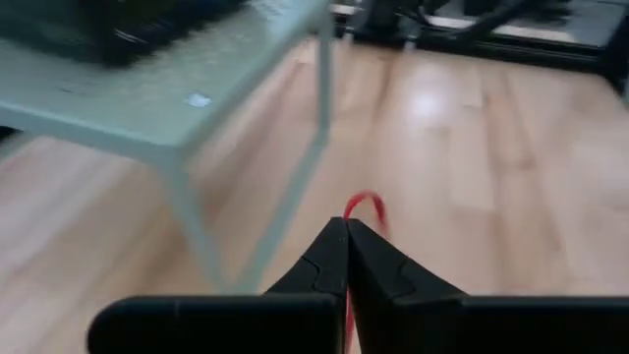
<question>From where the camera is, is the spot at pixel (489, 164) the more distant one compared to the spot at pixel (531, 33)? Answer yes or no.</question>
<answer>no</answer>
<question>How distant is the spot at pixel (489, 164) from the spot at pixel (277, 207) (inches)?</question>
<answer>9.2 inches</answer>
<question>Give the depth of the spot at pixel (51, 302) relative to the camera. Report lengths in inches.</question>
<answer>8.9 inches</answer>
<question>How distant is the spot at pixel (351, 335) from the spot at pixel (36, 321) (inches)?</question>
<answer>8.5 inches</answer>
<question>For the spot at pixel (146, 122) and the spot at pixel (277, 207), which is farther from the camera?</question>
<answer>the spot at pixel (277, 207)</answer>
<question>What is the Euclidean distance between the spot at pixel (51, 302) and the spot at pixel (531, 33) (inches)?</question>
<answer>29.7 inches</answer>
